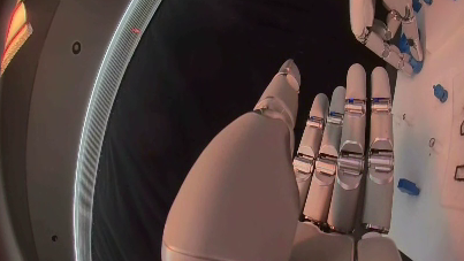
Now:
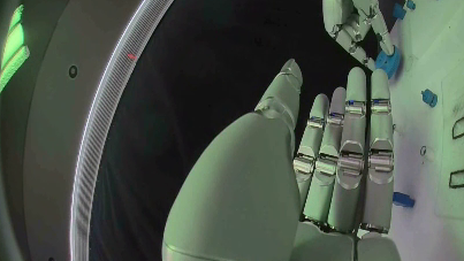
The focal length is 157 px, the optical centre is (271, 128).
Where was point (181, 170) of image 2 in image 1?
[186, 146]
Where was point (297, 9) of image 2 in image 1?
out of view
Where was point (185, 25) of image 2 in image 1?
[192, 0]
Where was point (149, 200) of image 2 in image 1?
[153, 175]
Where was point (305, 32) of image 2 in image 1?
[316, 13]
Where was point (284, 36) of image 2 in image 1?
[295, 15]
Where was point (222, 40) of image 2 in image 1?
[231, 16]
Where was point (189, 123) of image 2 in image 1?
[195, 99]
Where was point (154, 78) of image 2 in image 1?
[160, 53]
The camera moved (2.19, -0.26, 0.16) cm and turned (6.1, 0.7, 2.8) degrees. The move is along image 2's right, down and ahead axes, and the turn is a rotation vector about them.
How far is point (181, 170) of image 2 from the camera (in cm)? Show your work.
Match in image 1: (186, 146)
Lens distortion: too large to triangulate
Estimated depth ~ 73.9 cm
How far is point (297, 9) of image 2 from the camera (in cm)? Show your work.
Match in image 1: out of view, so can't triangulate
Estimated depth ~ 82.1 cm
